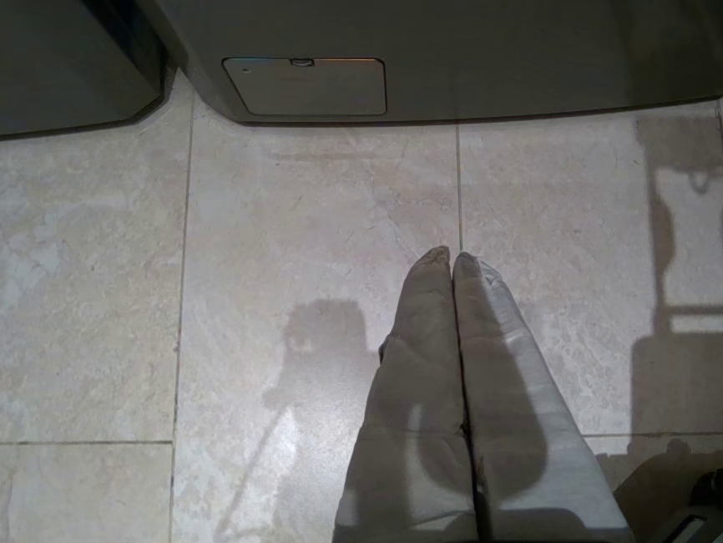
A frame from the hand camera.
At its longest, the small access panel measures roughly 6.3 inches.
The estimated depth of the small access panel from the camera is 22.8 inches.
